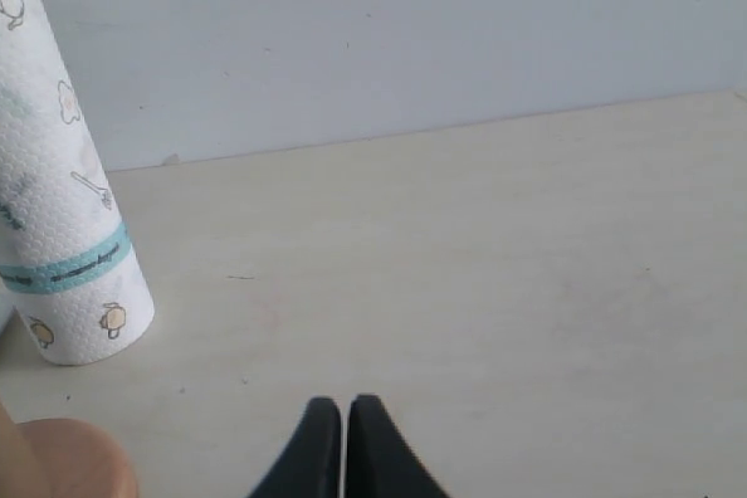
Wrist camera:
Prompt: Tell me the gap between the fingertips and the roll at (43,214).
Response: Distance is 316mm.

